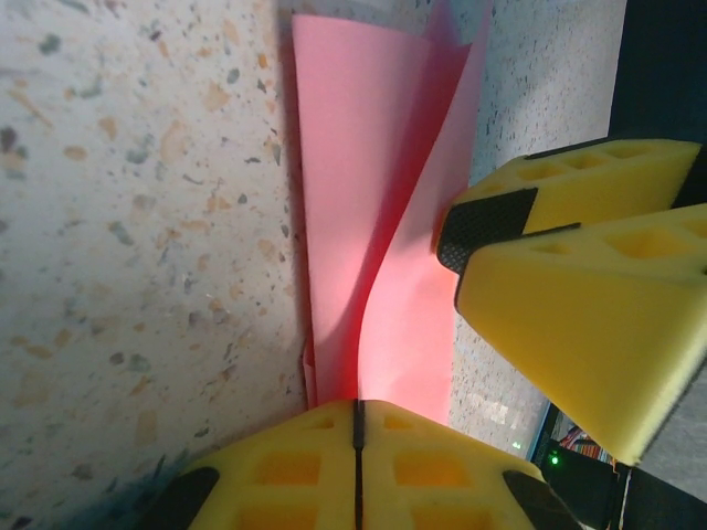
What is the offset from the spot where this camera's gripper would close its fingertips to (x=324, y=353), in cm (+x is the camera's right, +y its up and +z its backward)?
(-0.7, 1.6, 0.5)

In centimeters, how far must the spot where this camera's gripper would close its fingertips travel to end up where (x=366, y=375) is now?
1.1

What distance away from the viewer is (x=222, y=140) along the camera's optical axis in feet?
0.203

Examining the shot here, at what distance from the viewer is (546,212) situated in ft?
0.338

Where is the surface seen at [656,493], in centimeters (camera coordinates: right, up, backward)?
(26.1, -19.7, -36.7)

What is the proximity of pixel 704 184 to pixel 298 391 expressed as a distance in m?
0.106

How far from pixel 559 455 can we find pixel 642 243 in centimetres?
43.6

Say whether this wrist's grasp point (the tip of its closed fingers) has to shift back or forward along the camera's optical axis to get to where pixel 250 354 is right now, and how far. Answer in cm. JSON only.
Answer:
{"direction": "back", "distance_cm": 1.9}

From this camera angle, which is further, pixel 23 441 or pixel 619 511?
pixel 619 511

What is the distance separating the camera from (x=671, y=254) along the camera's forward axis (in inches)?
2.77

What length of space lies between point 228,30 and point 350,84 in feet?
0.087

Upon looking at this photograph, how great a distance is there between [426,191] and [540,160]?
0.118ft

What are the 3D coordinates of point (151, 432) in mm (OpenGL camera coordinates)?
(-29, -24, -61)

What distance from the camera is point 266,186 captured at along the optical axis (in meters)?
0.071

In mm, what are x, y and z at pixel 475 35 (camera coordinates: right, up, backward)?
(35, 65, -122)

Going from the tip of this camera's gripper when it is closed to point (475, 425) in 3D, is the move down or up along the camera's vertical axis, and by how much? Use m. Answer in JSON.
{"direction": "down", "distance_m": 0.046}

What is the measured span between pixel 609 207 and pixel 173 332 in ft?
0.329

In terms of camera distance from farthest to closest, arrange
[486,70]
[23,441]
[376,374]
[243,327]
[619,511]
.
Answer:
1. [619,511]
2. [486,70]
3. [376,374]
4. [243,327]
5. [23,441]

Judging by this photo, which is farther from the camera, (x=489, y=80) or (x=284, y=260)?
(x=489, y=80)

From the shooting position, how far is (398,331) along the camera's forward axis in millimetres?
107

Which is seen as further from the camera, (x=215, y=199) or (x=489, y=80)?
(x=489, y=80)

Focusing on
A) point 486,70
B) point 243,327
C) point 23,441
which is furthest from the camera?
point 486,70

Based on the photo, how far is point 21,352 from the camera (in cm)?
4.6

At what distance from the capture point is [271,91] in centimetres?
6.8

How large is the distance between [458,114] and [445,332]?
6.0cm

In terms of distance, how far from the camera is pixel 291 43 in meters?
0.069

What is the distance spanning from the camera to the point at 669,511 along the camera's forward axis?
35.5cm
